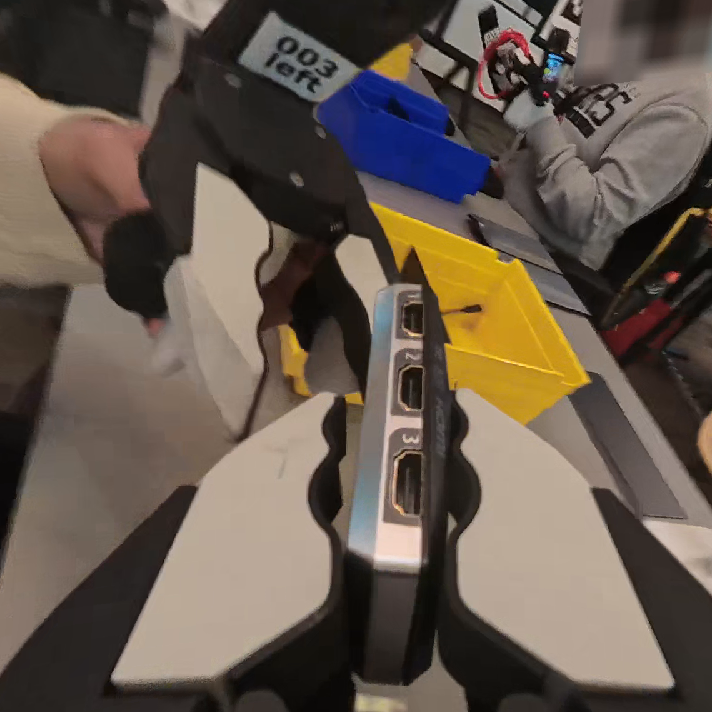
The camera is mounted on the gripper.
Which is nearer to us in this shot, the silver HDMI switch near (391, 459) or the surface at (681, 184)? The silver HDMI switch near (391, 459).
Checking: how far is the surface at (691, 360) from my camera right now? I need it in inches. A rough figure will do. Roughly 121 in.
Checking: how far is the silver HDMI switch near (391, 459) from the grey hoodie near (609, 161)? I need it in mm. Roughly 1266 mm.
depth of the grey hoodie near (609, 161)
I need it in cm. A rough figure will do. Roughly 114 cm.
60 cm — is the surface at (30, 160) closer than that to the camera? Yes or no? Yes.
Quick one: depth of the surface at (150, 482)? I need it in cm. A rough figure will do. Roughly 34 cm.
